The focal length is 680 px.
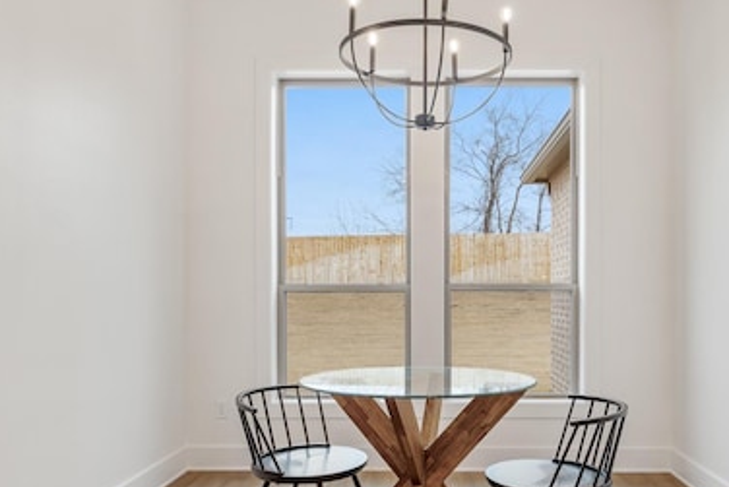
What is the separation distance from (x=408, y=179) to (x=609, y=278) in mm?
1435

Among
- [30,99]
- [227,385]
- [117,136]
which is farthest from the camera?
[227,385]

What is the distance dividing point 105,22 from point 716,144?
313 centimetres

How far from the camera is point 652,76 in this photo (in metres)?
4.21

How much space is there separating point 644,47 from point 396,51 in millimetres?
1562

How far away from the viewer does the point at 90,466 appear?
3122 mm

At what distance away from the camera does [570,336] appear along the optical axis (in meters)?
4.28

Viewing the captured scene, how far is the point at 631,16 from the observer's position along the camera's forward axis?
427cm

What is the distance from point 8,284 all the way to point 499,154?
3.00 m

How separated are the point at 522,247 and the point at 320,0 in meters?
2.02

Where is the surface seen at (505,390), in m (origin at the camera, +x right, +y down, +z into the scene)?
(0.50, 0.52, 2.34)

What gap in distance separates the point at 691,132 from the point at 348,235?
2203 millimetres

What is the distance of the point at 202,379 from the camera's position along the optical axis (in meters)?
4.28

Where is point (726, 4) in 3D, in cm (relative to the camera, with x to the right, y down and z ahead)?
(186, -122, 344)

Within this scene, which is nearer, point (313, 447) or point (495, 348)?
point (313, 447)

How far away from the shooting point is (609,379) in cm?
406

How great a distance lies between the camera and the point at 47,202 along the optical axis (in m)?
2.88

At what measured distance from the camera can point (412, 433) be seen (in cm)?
239

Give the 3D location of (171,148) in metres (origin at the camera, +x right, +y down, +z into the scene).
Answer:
(-1.12, -0.55, 4.19)

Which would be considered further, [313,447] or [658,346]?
[658,346]

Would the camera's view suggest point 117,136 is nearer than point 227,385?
Yes

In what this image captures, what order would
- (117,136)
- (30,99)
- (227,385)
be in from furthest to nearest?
(227,385)
(117,136)
(30,99)

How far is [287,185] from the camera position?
4.63 metres
